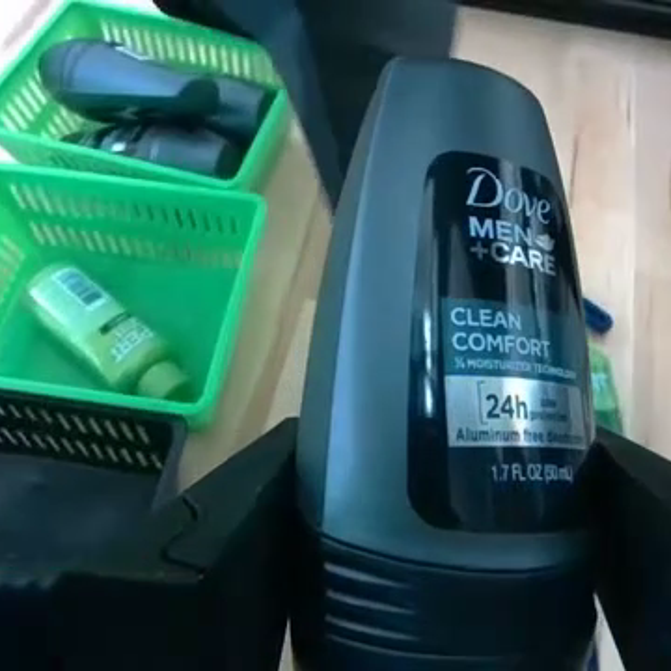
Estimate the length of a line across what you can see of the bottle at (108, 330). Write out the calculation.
Real size ≈ 3.0 cm
Opposite edges: (82, 358), (127, 311)
Apparent size = √((127 − 82)² + (358 − 311)²) = 65 px
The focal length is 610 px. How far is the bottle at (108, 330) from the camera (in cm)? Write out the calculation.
Depth = focal length × real size / apparent size = 610 × 3.0 / 65 = 28.2 cm
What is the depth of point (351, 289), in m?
0.08
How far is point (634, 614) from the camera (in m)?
0.08
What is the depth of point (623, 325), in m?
0.33
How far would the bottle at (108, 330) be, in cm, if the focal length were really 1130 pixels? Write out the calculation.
Depth = focal length × real size / apparent size = 1130 × 3.0 / 65 = 52.2 cm
